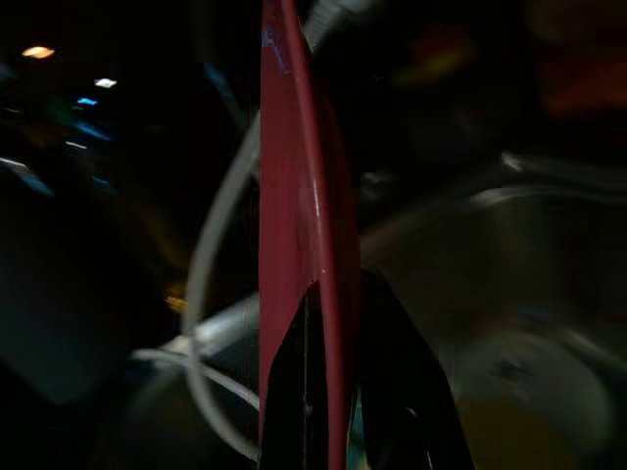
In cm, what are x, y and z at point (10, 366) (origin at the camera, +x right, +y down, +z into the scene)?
(-30.3, 14.1, 39.2)

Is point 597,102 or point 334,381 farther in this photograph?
point 597,102

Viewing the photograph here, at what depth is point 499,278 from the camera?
463 millimetres

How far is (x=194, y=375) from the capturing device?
32.3cm

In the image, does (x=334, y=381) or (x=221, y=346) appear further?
(x=221, y=346)

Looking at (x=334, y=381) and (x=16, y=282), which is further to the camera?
(x=16, y=282)

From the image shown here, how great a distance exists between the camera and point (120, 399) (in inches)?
16.49

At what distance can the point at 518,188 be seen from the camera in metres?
0.434

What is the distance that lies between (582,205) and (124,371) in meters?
0.504

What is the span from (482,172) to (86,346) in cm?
48.5

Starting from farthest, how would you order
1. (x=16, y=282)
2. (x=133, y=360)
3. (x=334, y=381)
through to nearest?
(x=133, y=360), (x=16, y=282), (x=334, y=381)

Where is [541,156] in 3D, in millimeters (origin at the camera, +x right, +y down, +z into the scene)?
(249, -76, 439)

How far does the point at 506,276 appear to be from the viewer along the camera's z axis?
0.459m

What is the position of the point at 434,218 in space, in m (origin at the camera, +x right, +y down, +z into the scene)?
(0.138, -0.007, 0.463)

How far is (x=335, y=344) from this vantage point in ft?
0.224

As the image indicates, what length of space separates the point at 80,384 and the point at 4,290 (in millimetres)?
124

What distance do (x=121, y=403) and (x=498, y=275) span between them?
43.9cm

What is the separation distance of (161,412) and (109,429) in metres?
0.049

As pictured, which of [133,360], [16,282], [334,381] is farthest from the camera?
[133,360]

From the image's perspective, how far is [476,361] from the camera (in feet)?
1.521

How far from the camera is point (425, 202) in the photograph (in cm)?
47.9

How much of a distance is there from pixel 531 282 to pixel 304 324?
448 mm

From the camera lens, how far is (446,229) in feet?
1.504
